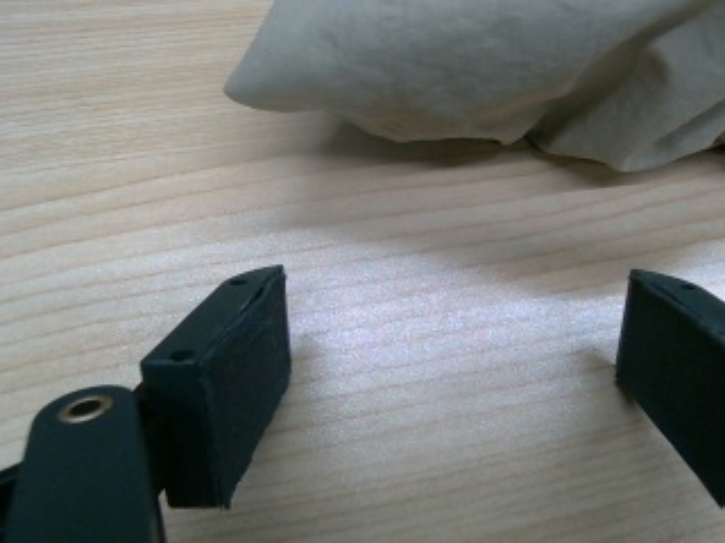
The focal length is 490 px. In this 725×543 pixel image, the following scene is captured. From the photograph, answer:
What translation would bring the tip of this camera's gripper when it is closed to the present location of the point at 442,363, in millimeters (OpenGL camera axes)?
(0, -16, -11)

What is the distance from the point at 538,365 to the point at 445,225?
47 mm

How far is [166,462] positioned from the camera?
2.83 inches

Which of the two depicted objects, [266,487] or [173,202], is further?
[173,202]

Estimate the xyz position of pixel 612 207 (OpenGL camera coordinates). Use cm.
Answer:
(7.5, 1.9, -14.1)

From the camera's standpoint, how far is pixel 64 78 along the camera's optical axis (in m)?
0.174

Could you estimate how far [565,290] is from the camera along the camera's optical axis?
0.130m

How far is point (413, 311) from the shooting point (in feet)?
0.427

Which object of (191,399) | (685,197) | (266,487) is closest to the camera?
(191,399)

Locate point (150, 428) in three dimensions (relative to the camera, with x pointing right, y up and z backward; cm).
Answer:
(-2.8, -2.1, -6.8)

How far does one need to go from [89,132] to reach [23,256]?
0.045 meters

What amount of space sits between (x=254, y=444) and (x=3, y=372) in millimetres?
80

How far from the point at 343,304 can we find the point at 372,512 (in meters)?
0.051

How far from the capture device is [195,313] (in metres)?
0.081

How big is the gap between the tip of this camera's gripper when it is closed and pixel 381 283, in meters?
0.027

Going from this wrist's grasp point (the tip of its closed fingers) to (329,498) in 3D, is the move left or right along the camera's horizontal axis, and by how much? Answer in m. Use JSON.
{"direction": "left", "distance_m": 0.027}

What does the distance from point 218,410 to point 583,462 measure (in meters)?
0.086

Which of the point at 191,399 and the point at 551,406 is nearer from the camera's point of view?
the point at 191,399

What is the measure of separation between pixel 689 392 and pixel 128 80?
0.184 m

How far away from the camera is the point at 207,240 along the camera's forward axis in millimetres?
140

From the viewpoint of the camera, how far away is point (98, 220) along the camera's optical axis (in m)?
0.145

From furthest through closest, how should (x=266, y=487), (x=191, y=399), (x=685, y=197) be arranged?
(x=685, y=197) → (x=266, y=487) → (x=191, y=399)

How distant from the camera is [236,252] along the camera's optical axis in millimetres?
138

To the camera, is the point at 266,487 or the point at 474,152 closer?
the point at 266,487

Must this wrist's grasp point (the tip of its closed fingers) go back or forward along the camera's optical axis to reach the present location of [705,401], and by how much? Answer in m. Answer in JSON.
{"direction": "back", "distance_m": 0.045}

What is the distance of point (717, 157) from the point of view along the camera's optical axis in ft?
0.488

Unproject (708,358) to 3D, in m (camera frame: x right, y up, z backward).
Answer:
(0.050, -0.013, -0.066)
